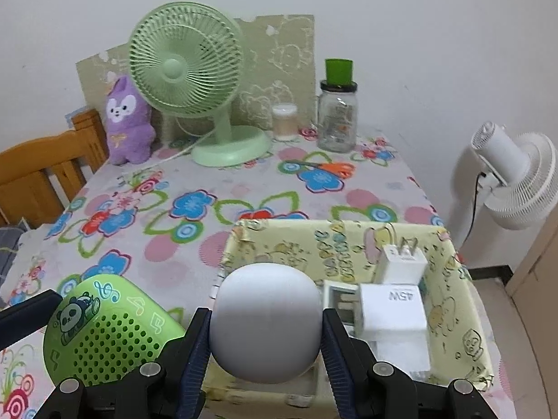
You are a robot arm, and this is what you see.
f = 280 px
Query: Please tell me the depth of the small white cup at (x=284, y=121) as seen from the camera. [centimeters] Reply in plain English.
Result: The range from the camera to the small white cup at (x=284, y=121) is 54.5 cm.
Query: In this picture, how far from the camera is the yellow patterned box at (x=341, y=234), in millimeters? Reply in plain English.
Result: The yellow patterned box at (x=341, y=234) appears at a camera distance of 234 mm.
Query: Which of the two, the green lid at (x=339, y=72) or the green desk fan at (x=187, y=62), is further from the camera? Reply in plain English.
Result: Checking the green lid at (x=339, y=72) against the green desk fan at (x=187, y=62), the farther from the camera turns out to be the green lid.
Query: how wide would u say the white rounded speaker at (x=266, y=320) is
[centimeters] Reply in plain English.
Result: The breadth of the white rounded speaker at (x=266, y=320) is about 4.4 cm.
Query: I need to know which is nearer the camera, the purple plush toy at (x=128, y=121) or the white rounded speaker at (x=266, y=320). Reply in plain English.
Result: Comparing how far the purple plush toy at (x=128, y=121) and the white rounded speaker at (x=266, y=320) are from the camera, the nearer is the white rounded speaker.
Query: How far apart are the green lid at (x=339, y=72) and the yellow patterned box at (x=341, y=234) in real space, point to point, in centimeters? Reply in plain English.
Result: The green lid at (x=339, y=72) and the yellow patterned box at (x=341, y=234) sit about 35.5 cm from each other.
